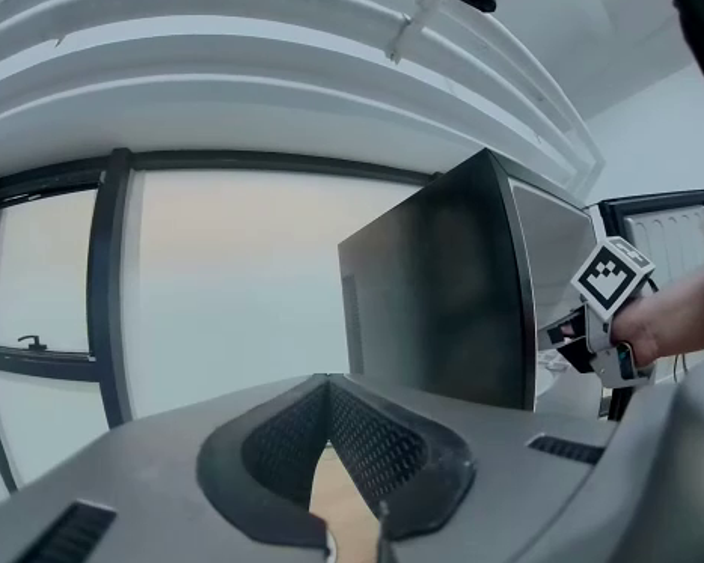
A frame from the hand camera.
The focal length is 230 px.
Q1. From where the camera stands, is point [397, 157] or point [264, 187] closer?
A1. Point [264, 187].

Q2. From where the camera stands, is point [261, 163] or point [365, 291] closer?
A2. Point [365, 291].

Q3. the camera and point [290, 312] more than 150 centimeters apart?
A3. No.

Q4. Compute the depth of point [431, 107] in camera coordinates. A rough figure will do.
A4. 96 centimeters.

Q5. Given 150 centimeters, is point [314, 208] nearer the camera than that?
A5. Yes.

Q6. What's the distance between point [397, 157] and point [290, 312]? A rough figure will do.
A6. 93 centimeters.

